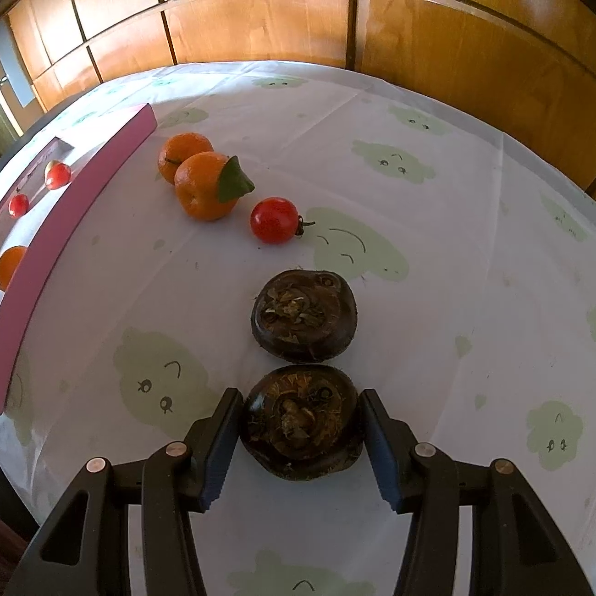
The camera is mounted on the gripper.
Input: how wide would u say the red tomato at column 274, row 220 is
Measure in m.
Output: Looks like 0.03 m.
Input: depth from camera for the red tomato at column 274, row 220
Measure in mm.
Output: Approximately 137 mm.
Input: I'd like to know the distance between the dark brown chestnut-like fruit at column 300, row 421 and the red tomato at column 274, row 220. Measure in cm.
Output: Around 10 cm.
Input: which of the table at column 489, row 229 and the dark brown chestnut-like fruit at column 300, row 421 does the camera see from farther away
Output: The table is further.
